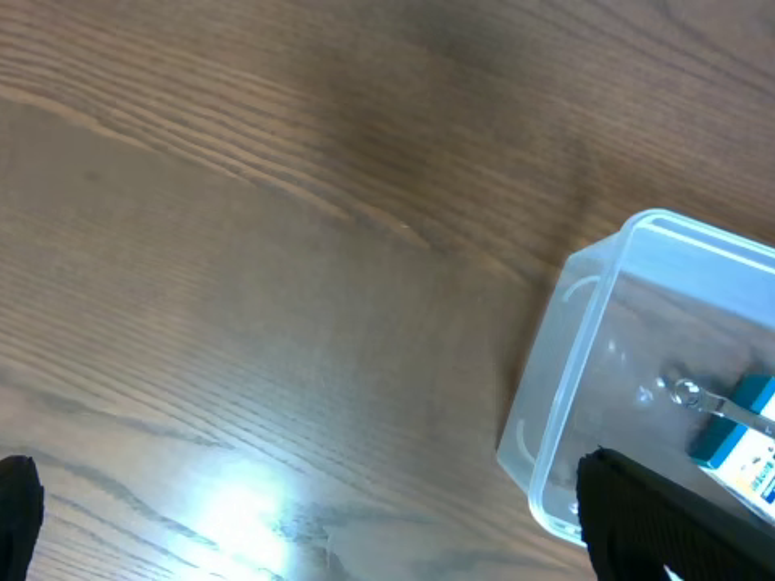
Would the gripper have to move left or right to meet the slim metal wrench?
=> Right
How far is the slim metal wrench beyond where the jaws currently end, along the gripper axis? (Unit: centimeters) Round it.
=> 23 centimeters
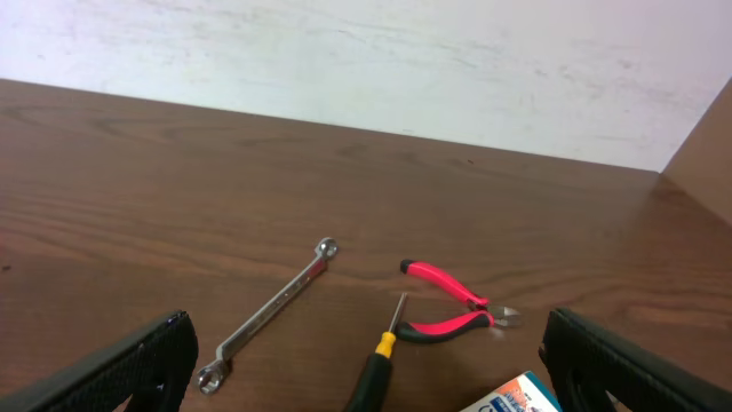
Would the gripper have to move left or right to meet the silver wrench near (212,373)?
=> Left
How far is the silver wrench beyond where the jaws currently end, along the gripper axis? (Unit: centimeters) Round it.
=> 10 centimeters
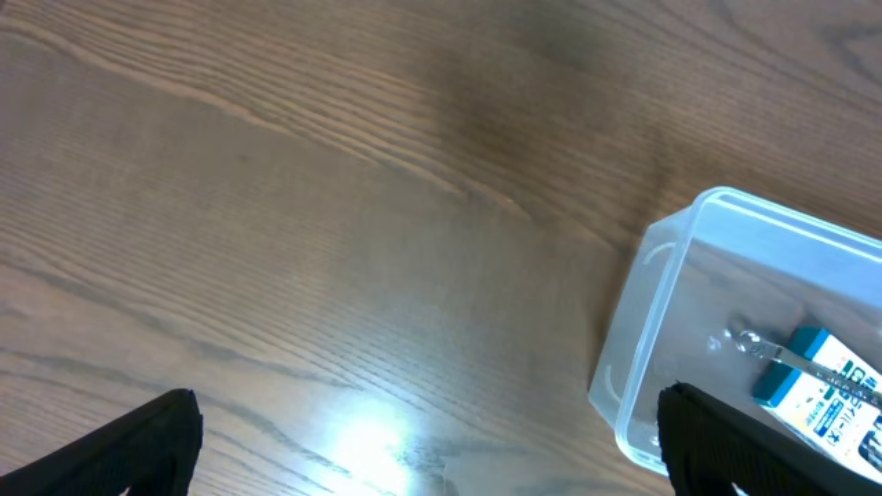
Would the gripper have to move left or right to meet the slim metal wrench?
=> Right
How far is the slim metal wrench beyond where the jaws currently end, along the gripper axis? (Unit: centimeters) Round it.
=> 23 centimeters
